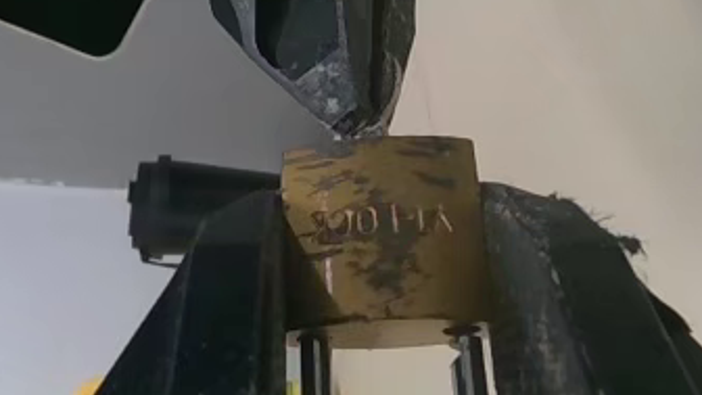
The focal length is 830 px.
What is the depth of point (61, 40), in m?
0.186
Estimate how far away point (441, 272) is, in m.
0.091
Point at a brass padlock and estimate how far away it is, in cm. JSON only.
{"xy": [383, 210], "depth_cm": 9.4}
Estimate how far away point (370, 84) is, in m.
0.107
